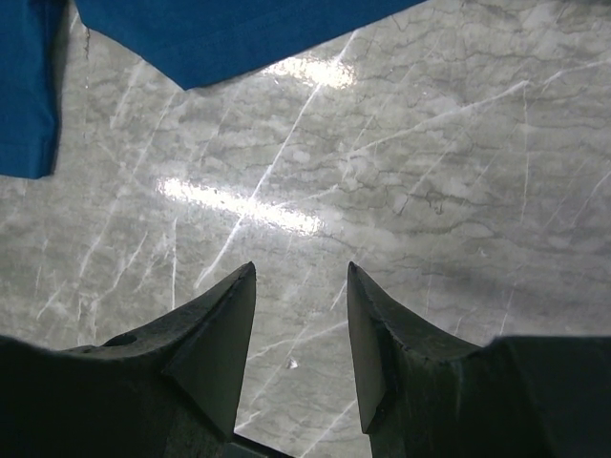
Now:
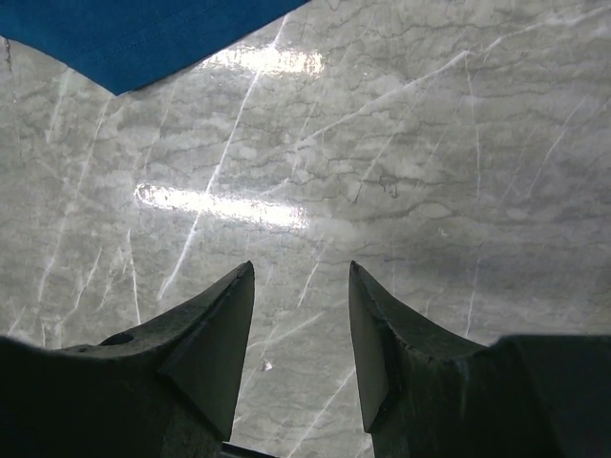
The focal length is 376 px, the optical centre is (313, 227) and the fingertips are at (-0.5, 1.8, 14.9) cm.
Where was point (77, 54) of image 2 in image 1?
[154, 49]
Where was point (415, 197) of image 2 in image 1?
[459, 215]
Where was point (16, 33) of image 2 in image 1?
[101, 25]
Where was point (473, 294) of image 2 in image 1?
[505, 316]
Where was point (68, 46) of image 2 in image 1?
[147, 40]
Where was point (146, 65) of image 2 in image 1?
[216, 65]
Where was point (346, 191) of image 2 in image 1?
[392, 203]
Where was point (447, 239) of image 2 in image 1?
[486, 259]
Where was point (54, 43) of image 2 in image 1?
[135, 36]
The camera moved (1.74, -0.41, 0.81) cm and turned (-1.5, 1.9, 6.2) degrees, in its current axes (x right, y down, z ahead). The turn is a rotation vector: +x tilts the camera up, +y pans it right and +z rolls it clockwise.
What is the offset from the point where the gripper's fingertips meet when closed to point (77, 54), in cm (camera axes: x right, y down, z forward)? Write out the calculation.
Same point in image 1: (154, 49)
Lens distortion: small
With the camera's turn undone = (154, 49) rotated by (1.5, -1.9, -6.2) degrees = (118, 53)
Parallax in x = 118 - 77 = 41 px
Pixels from centre = 118 - 313 = -195 px
Depth = (focal length * move right - pixels from centre * move ahead) / parallax = (376 * 1.74 - (-195) * 0.81) / 41 = (654.24 - (-157.95)) / 41 = 812.19 / 41 = 19.8 cm
Right of the camera ~ -12.6 cm
Down from the camera ~ -9.2 cm
Offset = (right, down, depth) - fingertips = (-12.6, -9.2, 19.8) - (-0.5, 1.8, 14.9) = (-12.1, -11.0, 4.9) cm
Is that point where the fingertips would close? no
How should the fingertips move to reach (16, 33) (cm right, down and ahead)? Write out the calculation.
Same point in image 1: (101, 25)
Lens distortion: small
With the camera's turn undone = (101, 25) rotated by (1.5, -1.9, -6.2) degrees = (59, 34)
Parallax in x = 59 - 16 = 43 px
Pixels from centre = 59 - 313 = -254 px
Depth = (focal length * move right - pixels from centre * move ahead) / parallax = (376 * 1.74 - (-254) * 0.81) / 43 = (654.24 - (-205.74)) / 43 = 859.98 / 43 = 20.0 cm
Right of the camera ~ -16.0 cm
Down from the camera ~ -10.4 cm
Offset = (right, down, depth) - fingertips = (-16.0, -10.4, 20.0) - (-0.5, 1.8, 14.9) = (-15.5, -12.2, 5.1) cm
Is that point where the fingertips would close? no
